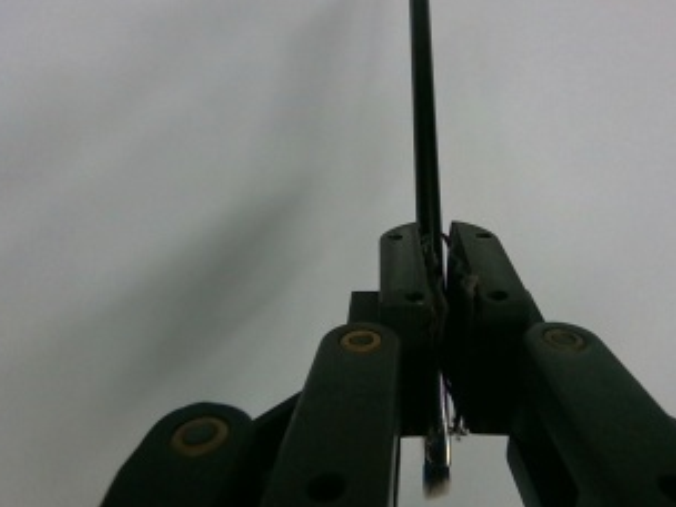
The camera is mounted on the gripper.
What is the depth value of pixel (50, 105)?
Close to 7.0 in.
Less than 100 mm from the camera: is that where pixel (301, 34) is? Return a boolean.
False
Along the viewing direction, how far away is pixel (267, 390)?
I'd estimate 7.2 in.
